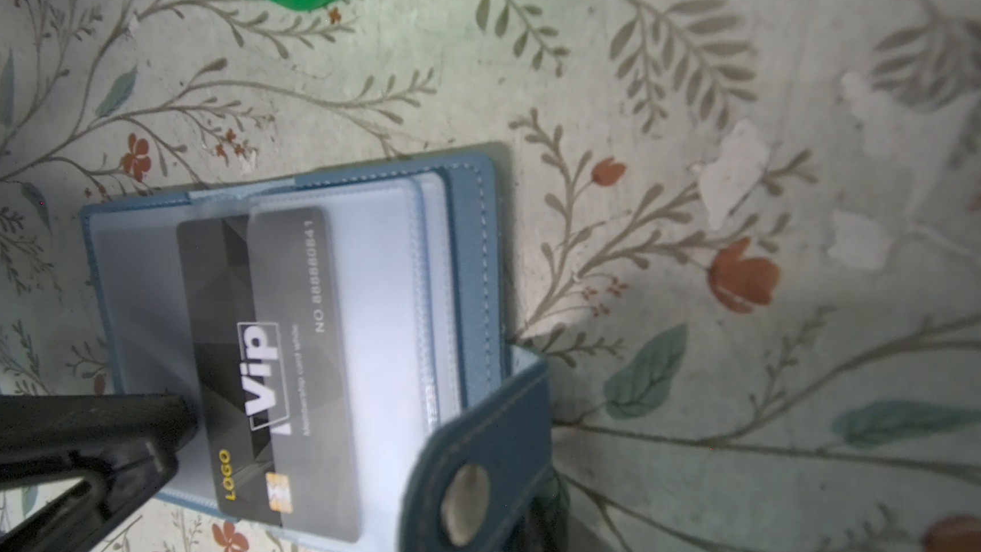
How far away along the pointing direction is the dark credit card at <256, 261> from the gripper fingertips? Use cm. 3.6 centimetres
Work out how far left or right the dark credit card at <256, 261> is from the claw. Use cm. 6.6 centimetres left
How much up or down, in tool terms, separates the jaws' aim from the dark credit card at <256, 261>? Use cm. 4.8 centimetres up
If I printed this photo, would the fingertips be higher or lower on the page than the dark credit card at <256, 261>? lower
